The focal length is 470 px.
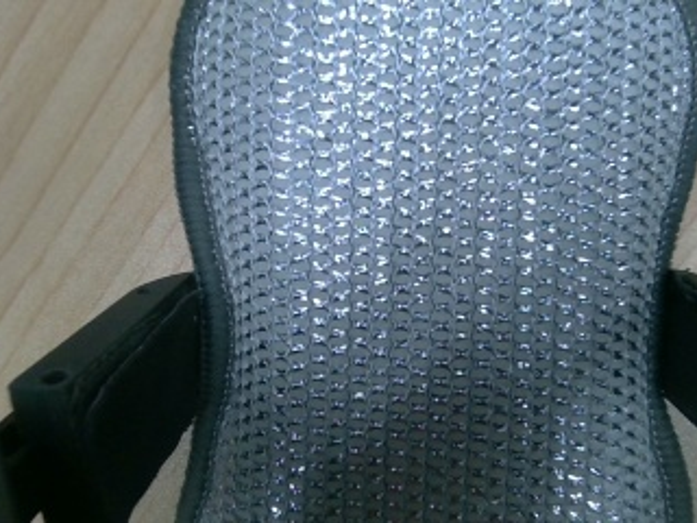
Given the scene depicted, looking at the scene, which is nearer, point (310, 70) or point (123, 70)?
point (310, 70)

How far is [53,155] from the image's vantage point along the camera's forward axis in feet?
0.336

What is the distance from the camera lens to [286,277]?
3.05 inches

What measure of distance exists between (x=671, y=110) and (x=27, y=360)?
0.441ft

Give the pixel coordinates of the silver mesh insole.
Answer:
[438,262]

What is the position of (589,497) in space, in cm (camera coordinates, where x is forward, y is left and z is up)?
(7.6, -4.0, -4.0)

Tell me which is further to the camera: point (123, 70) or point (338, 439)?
point (123, 70)

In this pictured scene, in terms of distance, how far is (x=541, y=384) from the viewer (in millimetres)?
77

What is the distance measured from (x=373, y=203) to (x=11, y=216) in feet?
0.263

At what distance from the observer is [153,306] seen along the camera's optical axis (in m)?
0.075

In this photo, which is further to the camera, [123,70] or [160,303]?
[123,70]

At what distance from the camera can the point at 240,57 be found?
0.249ft

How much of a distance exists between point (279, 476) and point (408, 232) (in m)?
0.046

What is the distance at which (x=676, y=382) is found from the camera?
3.08 inches

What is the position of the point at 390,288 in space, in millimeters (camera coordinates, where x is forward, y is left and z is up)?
(77, -7, -4)

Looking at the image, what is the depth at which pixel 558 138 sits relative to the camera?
0.244 ft

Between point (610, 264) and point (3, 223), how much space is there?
12.0cm

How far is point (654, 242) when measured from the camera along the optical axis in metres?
0.076
